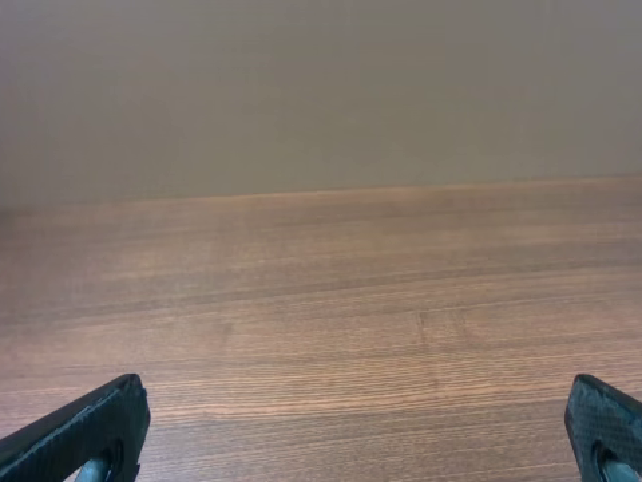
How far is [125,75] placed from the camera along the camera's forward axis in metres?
0.544

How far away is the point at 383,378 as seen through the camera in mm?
315

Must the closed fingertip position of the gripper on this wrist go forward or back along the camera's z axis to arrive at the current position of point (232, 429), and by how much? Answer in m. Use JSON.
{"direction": "forward", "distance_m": 0.195}

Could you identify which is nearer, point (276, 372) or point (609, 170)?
point (276, 372)

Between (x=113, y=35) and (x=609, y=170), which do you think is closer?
(x=113, y=35)

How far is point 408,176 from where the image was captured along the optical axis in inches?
23.81

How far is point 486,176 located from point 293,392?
43.7 cm

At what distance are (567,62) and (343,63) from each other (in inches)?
11.15

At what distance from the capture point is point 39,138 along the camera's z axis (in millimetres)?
590

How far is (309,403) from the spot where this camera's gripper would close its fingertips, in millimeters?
222

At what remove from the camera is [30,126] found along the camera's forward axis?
0.581 meters

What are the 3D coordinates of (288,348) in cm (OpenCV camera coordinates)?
(-2.5, 8.6, 35.1)

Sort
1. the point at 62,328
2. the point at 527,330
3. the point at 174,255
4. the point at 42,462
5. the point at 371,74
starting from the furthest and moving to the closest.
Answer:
1. the point at 371,74
2. the point at 174,255
3. the point at 62,328
4. the point at 527,330
5. the point at 42,462

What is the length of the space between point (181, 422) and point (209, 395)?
0.025m

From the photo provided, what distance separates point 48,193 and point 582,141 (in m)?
0.744

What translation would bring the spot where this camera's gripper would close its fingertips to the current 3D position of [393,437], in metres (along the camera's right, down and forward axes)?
(0.039, 0.091, 0.177)

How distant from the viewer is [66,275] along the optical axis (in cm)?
47.2

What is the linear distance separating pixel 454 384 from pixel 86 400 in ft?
0.887

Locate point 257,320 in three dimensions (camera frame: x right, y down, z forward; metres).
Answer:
(-0.054, 0.069, 0.384)

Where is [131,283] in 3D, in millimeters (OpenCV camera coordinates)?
(-187, 42, 450)

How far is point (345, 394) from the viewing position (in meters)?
0.305

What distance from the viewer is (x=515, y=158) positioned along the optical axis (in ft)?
1.929

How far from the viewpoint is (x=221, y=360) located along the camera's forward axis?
34.6 centimetres

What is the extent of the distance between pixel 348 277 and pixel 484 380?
0.168m

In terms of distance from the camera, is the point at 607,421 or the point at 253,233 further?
the point at 253,233

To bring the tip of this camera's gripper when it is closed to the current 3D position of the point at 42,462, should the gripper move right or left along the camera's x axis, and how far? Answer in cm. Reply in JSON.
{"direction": "left", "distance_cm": 5.0}

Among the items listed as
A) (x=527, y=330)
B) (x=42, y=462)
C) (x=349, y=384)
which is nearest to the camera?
(x=42, y=462)
